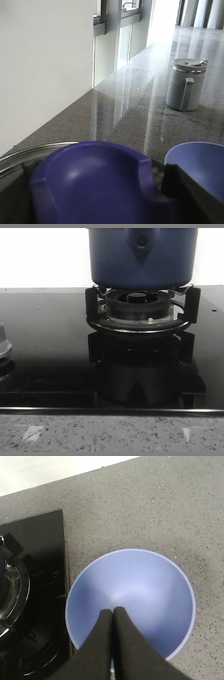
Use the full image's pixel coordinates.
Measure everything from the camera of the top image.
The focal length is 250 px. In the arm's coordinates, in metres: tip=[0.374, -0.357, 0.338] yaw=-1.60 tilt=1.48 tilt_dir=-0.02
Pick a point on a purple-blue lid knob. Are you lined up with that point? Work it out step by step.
Purple-blue lid knob: at (96, 195)
Going straight down, the gripper lands at: (105, 179)
Gap right in the picture ≈ -0.003 m
Gap up in the picture ≈ -0.020 m
Picture right, in the arm's axes = (cos(yaw), sin(yaw)) = (cos(-1.60), sin(-1.60)) = (-0.029, -1.000)
Picture up, in the arm's axes = (-sin(yaw), cos(yaw)) = (1.000, -0.029)
Move = gap right · picture right + gap up · picture up = -0.003 · (-0.029, -1.000) + (-0.020) · (1.000, -0.029) = (-0.020, 0.004) m
Target = tip + move = (0.374, -0.357) + (-0.020, 0.004) = (0.354, -0.353) m
Distance to move = √((-0.020)² + 0.004²) = 0.02040 m
Lined up (within 0.02 m)? 0.02040 ≥ 0.02, so no
